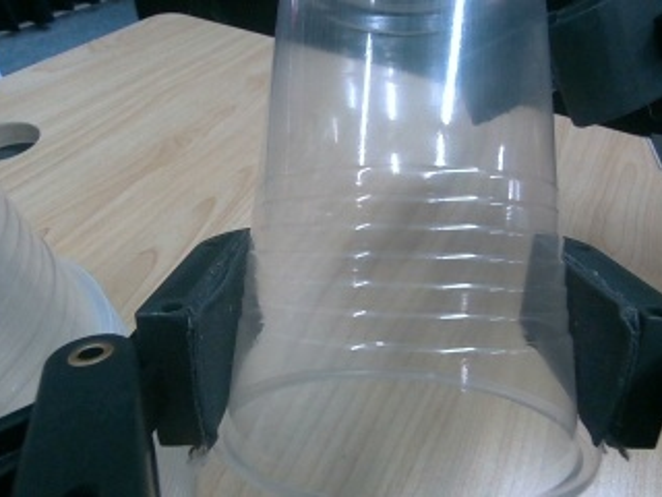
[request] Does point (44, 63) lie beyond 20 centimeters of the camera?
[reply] yes
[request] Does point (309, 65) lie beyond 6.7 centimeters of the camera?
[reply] yes
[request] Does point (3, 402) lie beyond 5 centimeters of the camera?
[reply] yes
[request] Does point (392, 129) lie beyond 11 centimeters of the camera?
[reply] no
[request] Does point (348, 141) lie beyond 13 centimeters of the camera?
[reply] no
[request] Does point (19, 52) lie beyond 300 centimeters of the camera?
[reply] no
